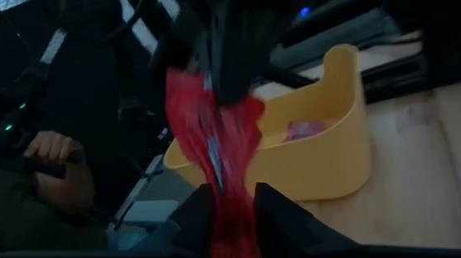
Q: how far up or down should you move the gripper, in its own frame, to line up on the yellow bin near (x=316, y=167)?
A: Down 6.5 centimeters.
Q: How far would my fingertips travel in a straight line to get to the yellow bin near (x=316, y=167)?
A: 21.1 centimeters.
